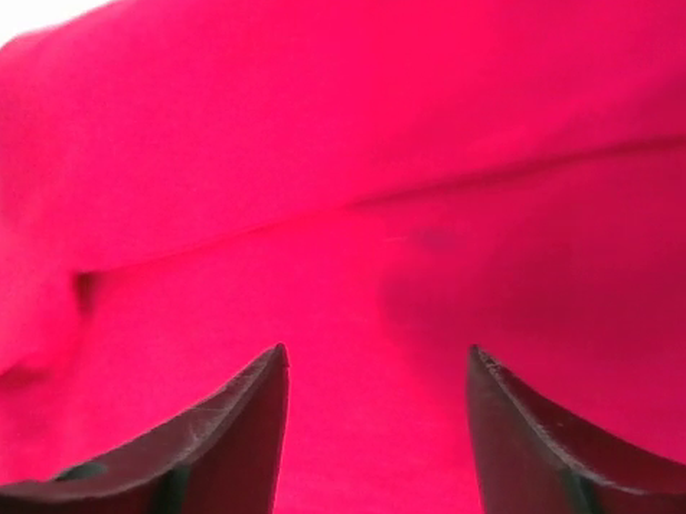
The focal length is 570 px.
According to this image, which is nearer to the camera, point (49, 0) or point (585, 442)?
point (585, 442)

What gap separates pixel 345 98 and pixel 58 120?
12.7 cm

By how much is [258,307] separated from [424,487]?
0.268 ft

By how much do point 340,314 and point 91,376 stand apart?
136 millimetres

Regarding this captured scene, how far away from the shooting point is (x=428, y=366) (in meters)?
0.169

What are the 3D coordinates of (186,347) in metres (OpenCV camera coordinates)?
(-0.060, 0.035, 0.221)

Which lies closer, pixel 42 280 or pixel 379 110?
pixel 379 110

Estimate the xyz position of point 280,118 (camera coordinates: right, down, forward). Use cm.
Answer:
(-1.9, -4.3, 17.9)

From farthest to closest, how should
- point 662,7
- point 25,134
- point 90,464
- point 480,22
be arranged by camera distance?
1. point 25,134
2. point 480,22
3. point 662,7
4. point 90,464

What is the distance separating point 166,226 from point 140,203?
0.015m

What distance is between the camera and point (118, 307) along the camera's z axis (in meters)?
0.238

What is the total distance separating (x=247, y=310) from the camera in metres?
0.201

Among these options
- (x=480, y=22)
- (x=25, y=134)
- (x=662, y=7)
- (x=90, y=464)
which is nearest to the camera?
(x=90, y=464)

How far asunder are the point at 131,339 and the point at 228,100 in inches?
4.30

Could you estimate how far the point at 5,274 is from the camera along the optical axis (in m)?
0.252

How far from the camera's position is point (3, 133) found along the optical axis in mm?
236

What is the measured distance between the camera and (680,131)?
0.407ft

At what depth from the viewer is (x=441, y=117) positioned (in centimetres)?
15.2

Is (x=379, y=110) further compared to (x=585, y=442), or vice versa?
(x=379, y=110)

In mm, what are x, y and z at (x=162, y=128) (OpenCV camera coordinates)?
(-65, -46, 209)

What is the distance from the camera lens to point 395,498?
0.179 metres

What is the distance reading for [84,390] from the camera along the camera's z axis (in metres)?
0.255

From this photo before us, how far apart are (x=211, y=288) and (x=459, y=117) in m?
0.110
